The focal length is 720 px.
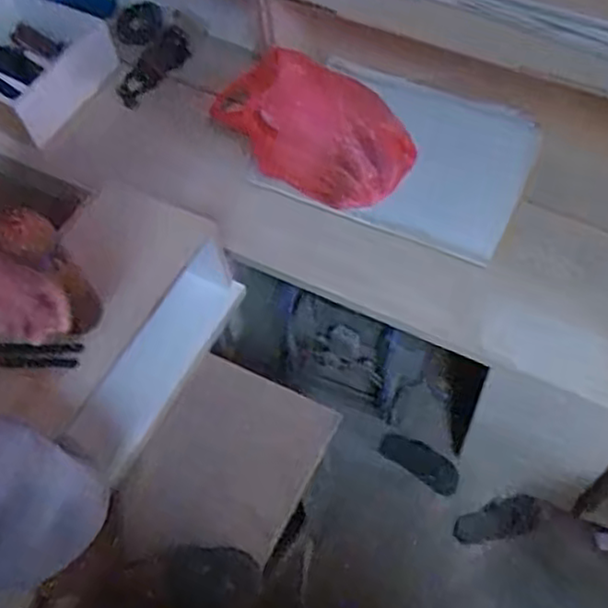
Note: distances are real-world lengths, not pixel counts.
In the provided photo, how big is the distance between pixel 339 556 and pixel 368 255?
943mm

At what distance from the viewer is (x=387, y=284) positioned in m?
1.658

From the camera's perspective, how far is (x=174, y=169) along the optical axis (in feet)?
6.731

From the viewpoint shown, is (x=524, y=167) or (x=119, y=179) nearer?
(x=524, y=167)

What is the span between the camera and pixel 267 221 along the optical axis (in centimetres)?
184.0

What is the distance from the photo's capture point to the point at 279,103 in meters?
1.585

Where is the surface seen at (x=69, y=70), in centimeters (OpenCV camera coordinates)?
(-65.4, -65.2, 201.9)

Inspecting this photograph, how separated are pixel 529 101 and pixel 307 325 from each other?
34.22 inches

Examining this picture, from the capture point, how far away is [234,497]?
4.708ft

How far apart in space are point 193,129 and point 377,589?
140.4cm

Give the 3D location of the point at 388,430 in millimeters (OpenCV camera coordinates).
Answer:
(253, 380, 2148)

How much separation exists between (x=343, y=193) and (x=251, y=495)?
0.667m

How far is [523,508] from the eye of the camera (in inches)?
78.35

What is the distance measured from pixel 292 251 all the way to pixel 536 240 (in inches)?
23.10

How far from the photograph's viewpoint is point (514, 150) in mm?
1608

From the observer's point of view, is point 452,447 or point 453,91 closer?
point 453,91

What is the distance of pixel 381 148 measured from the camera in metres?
1.572

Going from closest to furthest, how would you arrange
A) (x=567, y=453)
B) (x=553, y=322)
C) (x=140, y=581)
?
1. (x=140, y=581)
2. (x=553, y=322)
3. (x=567, y=453)

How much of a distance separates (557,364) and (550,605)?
2.700 ft

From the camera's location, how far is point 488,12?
1433 mm

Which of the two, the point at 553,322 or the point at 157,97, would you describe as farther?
the point at 157,97

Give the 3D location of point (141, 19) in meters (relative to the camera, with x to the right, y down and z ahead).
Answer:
(-0.443, -0.776, 1.966)

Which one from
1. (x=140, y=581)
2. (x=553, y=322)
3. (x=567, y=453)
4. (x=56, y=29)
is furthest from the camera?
(x=56, y=29)
